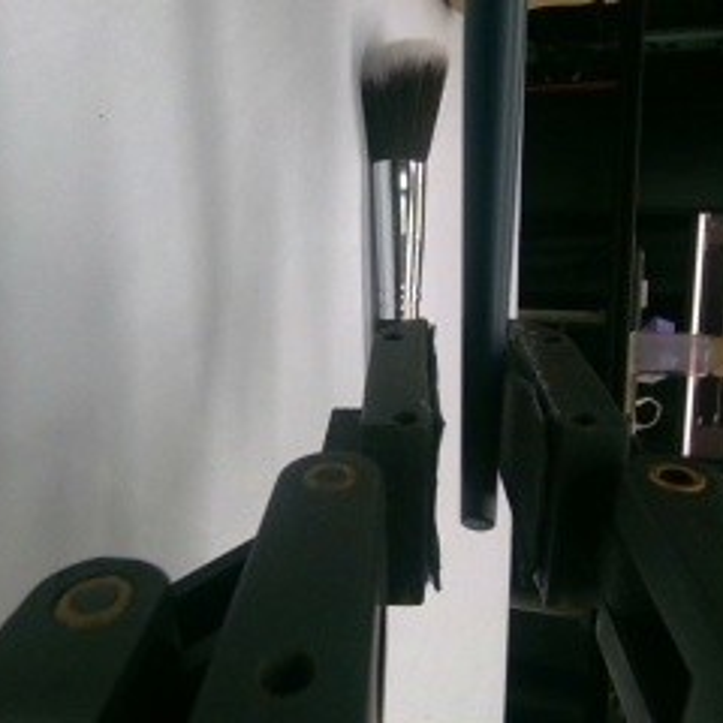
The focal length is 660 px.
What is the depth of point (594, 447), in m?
0.07
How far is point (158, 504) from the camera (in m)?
0.11
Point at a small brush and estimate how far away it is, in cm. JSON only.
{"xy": [405, 67], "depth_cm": 17.7}
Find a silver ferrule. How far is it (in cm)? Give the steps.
Pixel: (396, 173)
Opposite edges: (375, 241), (423, 241)
Size in pixels = 423 - 375 = 48 px
True size ≈ 1.4 cm
Depth = focal length × true size / size in pixels = 660 × 1.4 / 48 = 19.2 cm
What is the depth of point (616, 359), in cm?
114.2
